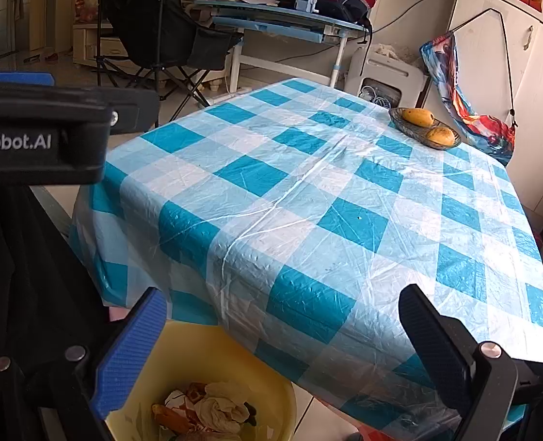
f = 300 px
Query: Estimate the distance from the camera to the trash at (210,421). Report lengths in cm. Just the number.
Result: 38.8
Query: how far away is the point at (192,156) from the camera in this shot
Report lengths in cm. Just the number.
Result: 29.5
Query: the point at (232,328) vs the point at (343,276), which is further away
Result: point at (232,328)
